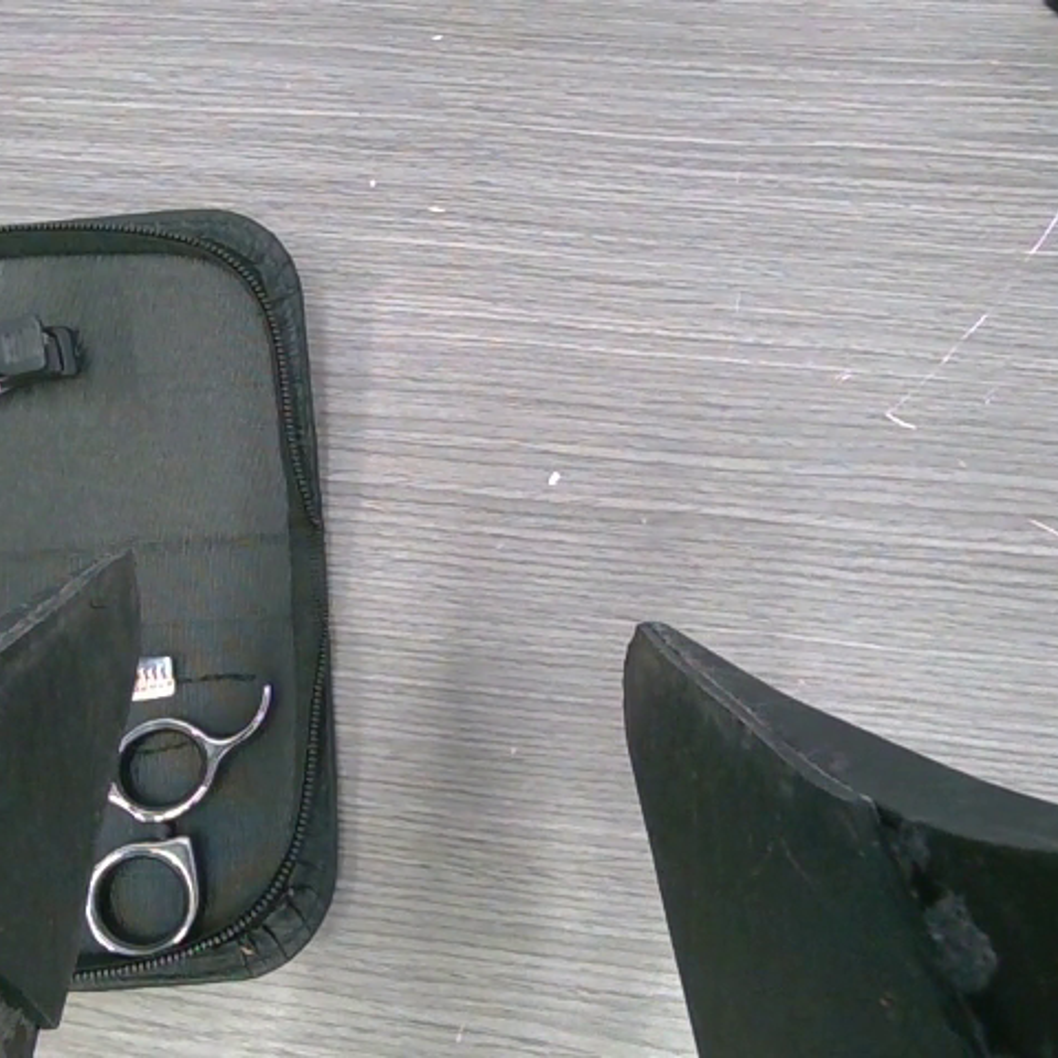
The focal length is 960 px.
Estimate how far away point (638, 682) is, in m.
0.14
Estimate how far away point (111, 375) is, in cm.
25.4
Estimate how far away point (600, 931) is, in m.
0.23
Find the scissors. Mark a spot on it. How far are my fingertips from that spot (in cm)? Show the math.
Where the fingertips would meet: pixel (367, 640), depth ≈ 14.9 cm
Scissors: pixel (170, 849), depth ≈ 22.6 cm
Ahead = object depth - fingertip depth = 22.6 - 14.9 = 7.7 cm
Right of the fingertips ≈ -4.8 cm
Down from the fingertips ≈ 5.9 cm
Total distance = sqrt(ahead^2 + right^2 + down^2) = sqrt(7.7^2 + (-4.8)^2 + 5.9^2) = 10.8 cm
